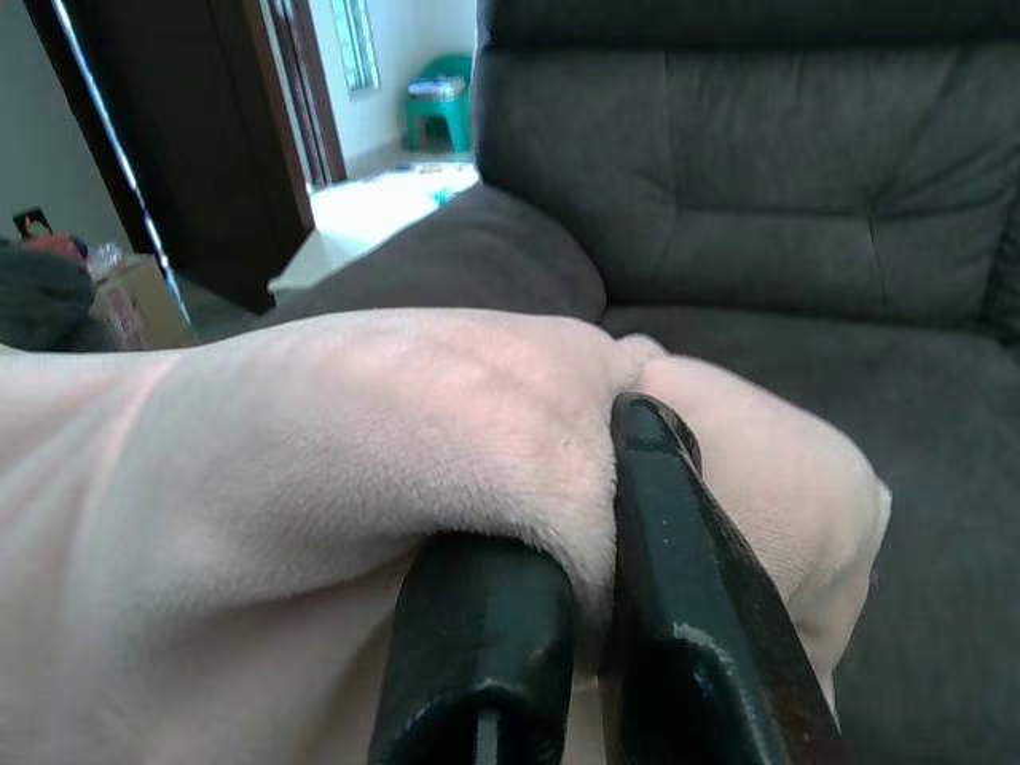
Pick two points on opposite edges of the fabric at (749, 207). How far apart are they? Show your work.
Real size ≈ 31.1 cm
Opposite edges: (748, 52), (750, 309)
Size in pixels = √((750 - 748)² + (309 - 52)²) = 257 px
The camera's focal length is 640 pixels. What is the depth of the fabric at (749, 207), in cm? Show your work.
Distance = focal length · real size / size in pixels = 640 · 31.1 / 257 = 77.4 cm
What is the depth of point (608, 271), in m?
0.865
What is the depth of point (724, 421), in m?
0.100
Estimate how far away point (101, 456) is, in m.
0.091
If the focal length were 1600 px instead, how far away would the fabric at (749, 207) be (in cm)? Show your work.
Distance = focal length · real size / size in pixels = 1600 · 31.1 / 257 = 193.6 cm
